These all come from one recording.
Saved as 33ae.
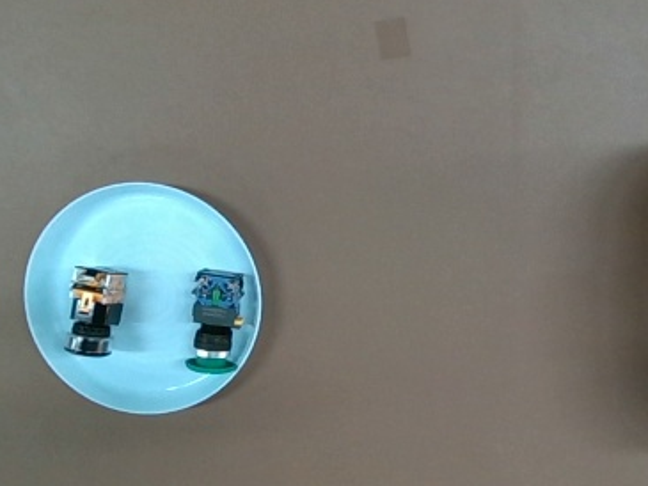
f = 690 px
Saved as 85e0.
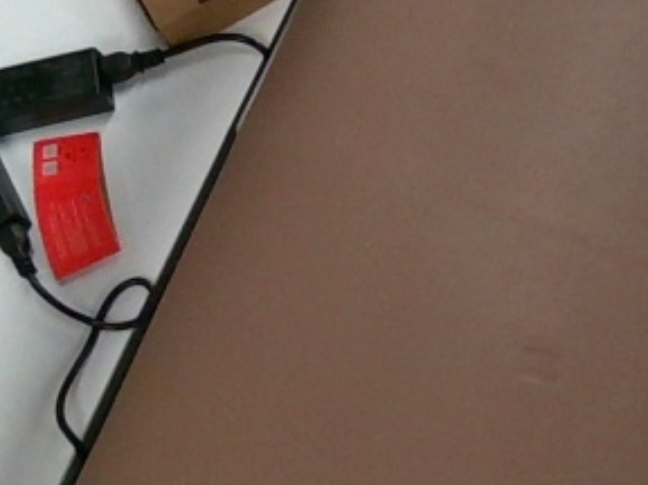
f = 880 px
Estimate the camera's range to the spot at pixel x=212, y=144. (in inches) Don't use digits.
Twenty-six inches.

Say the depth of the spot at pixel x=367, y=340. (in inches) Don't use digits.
Twenty-five inches.

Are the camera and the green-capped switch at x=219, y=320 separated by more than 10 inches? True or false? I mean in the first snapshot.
True.

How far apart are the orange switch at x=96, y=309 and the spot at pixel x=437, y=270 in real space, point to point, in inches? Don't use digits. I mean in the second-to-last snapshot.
Ten inches.

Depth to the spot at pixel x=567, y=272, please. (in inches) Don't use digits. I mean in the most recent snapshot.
Twenty-four inches.

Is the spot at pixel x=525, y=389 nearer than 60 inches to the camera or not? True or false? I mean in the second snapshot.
True.

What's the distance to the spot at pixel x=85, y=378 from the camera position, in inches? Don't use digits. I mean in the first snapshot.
Twenty-two inches.

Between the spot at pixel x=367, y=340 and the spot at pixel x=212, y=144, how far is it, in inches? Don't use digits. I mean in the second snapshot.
Seven inches.

